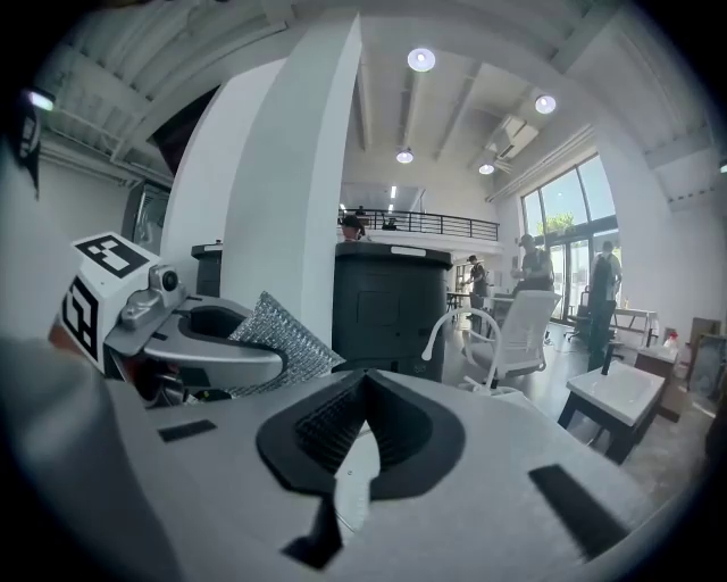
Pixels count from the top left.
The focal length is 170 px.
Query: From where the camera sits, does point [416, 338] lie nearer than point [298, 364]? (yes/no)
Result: No.
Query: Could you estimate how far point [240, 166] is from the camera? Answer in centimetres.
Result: Approx. 29.6 centimetres.
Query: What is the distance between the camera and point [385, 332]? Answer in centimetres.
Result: Approx. 62.0 centimetres.
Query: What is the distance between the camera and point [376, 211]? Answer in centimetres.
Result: Approx. 607.9 centimetres.
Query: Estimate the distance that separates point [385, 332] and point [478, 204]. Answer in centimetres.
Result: Approx. 745.6 centimetres.
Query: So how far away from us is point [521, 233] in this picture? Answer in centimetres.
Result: Approx. 464.3 centimetres.
